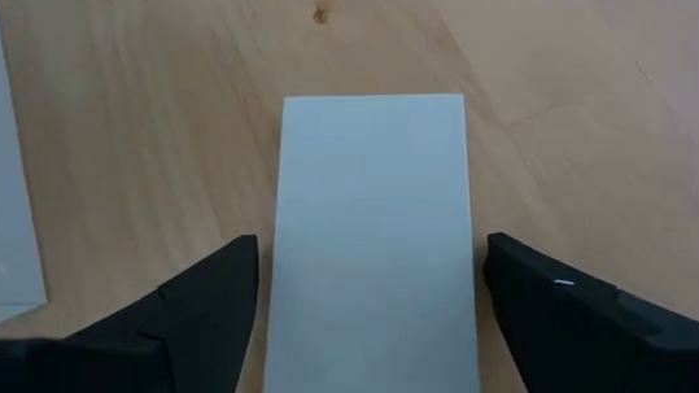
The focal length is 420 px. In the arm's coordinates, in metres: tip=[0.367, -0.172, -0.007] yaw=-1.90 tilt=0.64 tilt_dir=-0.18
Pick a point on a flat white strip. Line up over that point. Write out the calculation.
Flat white strip: pixel (374, 232)
Spot straight below the gripper: (368, 254)
Offset right in the image ~ 0.002 m
Offset up in the image ~ 0.004 m
Image right, in the arm's axes = (cos(yaw), sin(yaw)) = (cos(-1.90), sin(-1.90)) = (-0.323, -0.946)
Image up, in the arm's axes = (-sin(yaw), cos(yaw)) = (0.946, -0.323)
Move = offset right * image right + offset up * image up = 0.002 * (-0.323, -0.946) + 0.004 * (0.946, -0.323) = (0.003, -0.003) m
Target = tip + move = (0.367, -0.172) + (0.003, -0.003) = (0.370, -0.175) m
Distance to move = sqrt(0.003**2 + (-0.003)**2) = 0.004 m
Already lined up (within 0.02 m)? 0.004 < 0.02, so yes
